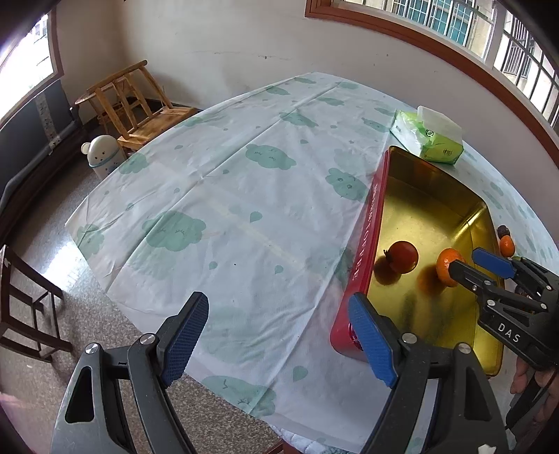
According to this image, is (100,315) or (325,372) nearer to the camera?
(325,372)

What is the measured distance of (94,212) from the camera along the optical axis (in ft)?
0.653

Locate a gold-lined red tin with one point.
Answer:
[363,241]

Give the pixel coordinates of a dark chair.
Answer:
(21,300)

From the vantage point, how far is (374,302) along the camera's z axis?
6.66 inches

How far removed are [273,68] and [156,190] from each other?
979 millimetres

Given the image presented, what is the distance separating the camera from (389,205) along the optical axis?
9.12 inches

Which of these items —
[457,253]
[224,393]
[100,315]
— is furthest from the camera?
[100,315]

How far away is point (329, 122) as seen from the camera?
329 millimetres

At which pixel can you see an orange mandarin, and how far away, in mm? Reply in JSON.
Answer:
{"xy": [444, 264], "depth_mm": 162}

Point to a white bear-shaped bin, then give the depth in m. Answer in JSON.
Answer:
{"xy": [103, 155], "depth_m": 0.846}

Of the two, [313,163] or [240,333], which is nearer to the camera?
[240,333]

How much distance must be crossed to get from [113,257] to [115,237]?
24 millimetres

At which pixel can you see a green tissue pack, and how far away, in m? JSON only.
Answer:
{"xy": [428, 138], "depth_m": 0.269}

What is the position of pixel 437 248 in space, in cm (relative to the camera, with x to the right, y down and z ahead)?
(19.1, 1.3, 20.5)

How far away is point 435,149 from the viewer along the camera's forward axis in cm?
27.6

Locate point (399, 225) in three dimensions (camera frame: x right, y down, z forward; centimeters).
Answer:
(13.8, -1.3, 21.7)

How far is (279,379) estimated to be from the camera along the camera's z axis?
134 millimetres

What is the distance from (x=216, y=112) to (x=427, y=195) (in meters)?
0.367

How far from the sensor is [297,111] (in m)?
0.342

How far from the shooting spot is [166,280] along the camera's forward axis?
16.7 centimetres

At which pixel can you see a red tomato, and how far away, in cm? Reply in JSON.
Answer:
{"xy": [404, 256], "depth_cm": 16.8}

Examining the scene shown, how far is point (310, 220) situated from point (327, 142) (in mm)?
153
